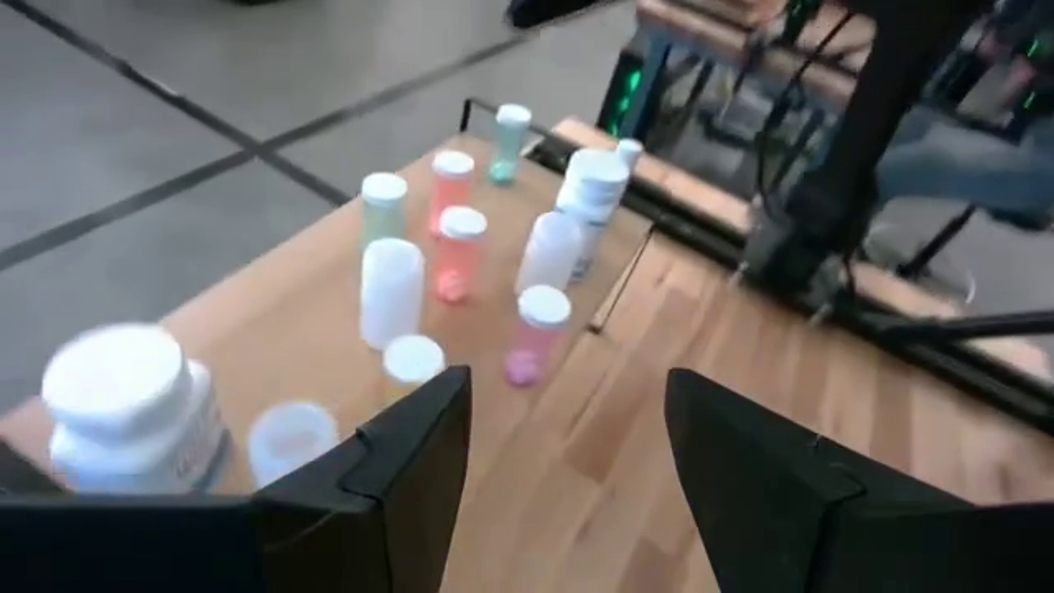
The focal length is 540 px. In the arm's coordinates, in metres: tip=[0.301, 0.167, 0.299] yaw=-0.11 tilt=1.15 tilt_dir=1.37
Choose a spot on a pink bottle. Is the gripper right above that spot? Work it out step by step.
Pink bottle: at (544, 303)
Going straight down, the gripper lands: below the picture
Gap right in the picture: about 0.017 m
Gap up in the picture: about 0.135 m
Picture right, in the arm's axes = (cos(yaw), sin(yaw)) = (cos(-0.11), sin(-0.11)) = (0.994, -0.110)
Picture up, in the arm's axes = (-sin(yaw), cos(yaw)) = (0.110, 0.994)
Move = gap right * picture right + gap up * picture up = 0.017 * (0.994, -0.110) + 0.135 * (0.110, 0.994) = (0.032, 0.132) m
New position = tip + move = (0.301, 0.167) + (0.032, 0.132) = (0.333, 0.299) m
Distance to move = sqrt(0.032^2 + 0.132^2) = 0.136 m
Lined up (within 0.02 m)? 0.136 >= 0.02, so no
